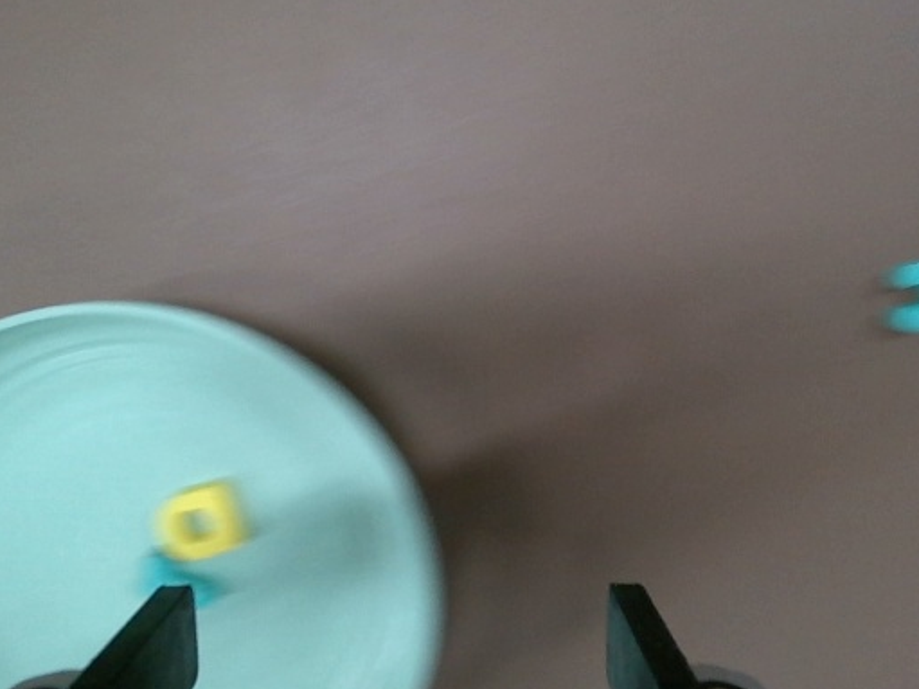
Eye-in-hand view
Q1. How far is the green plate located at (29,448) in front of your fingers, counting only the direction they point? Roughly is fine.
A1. 3 inches

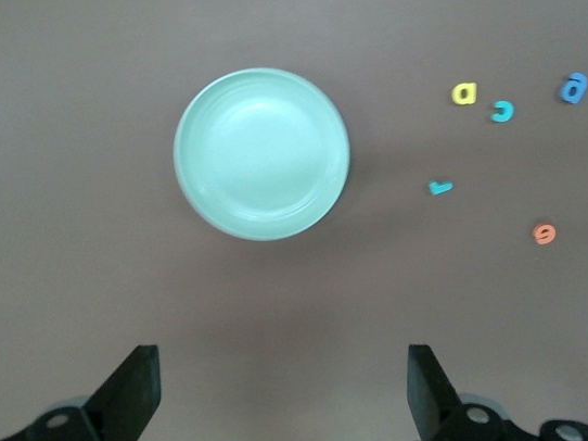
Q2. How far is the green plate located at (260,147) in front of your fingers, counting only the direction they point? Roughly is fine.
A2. 13 inches

